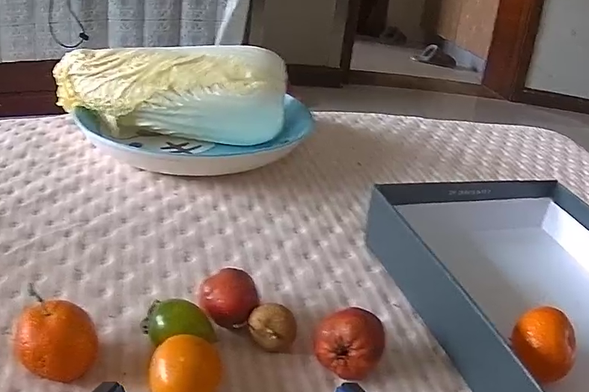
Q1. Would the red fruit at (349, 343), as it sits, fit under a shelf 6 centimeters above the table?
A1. yep

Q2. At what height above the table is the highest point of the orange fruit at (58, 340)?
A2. It reaches 3.0 centimeters.

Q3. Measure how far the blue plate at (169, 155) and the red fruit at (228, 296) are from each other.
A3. Somewhere around 15.3 centimeters.

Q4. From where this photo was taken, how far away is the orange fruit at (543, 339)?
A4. Maybe 24.3 centimeters.

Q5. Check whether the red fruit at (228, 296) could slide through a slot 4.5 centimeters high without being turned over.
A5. yep

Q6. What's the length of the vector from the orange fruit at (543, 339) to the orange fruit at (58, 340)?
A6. I'd say 23.0 centimeters.

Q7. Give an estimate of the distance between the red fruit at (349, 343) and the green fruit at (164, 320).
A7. 8.6 centimeters

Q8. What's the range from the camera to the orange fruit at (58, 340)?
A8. 23.6 centimeters, roughly.

